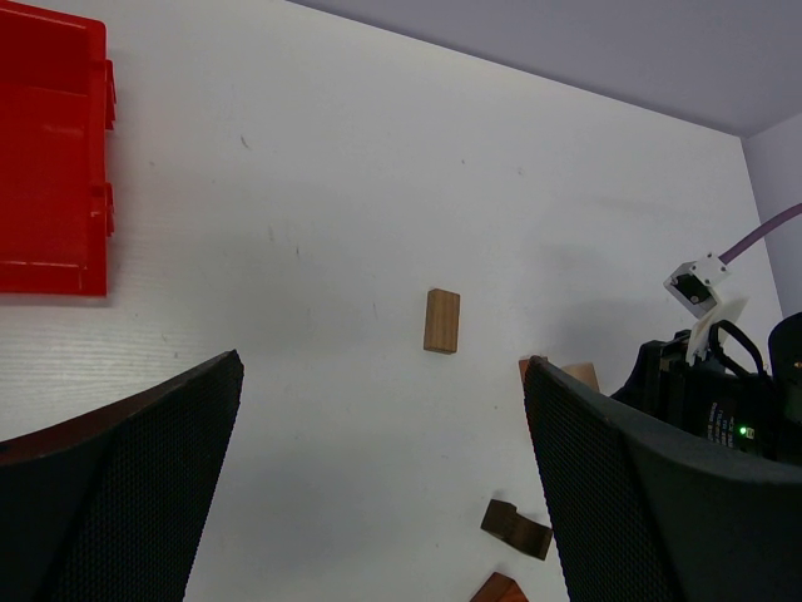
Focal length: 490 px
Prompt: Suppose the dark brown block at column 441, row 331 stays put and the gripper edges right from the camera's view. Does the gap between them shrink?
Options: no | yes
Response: yes

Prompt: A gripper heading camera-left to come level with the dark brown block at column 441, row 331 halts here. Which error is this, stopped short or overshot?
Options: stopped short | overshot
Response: overshot

